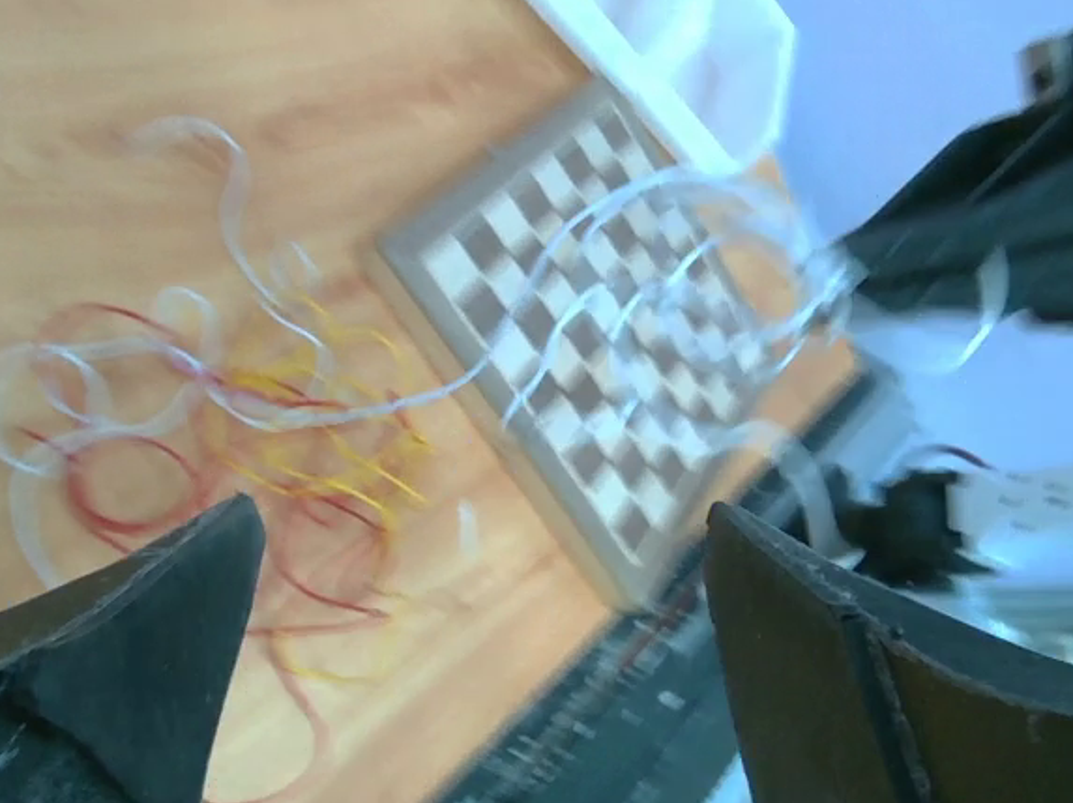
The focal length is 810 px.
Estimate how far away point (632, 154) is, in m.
0.615
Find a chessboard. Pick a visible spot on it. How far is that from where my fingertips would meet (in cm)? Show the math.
Where the fingertips would meet: at (479, 516), depth ≈ 14.9 cm
Chessboard: at (613, 468), depth ≈ 53.5 cm
Ahead = object depth − fingertip depth = 53.5 − 14.9 = 38.6 cm
Right of the fingertips ≈ 8.5 cm
Down from the fingertips ≈ 1.4 cm
Total distance = √(ahead² + right² + down²) = √(38.6² + 8.5² + 1.4²) = 39.5 cm
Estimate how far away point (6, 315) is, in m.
0.347
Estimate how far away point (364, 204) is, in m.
0.479
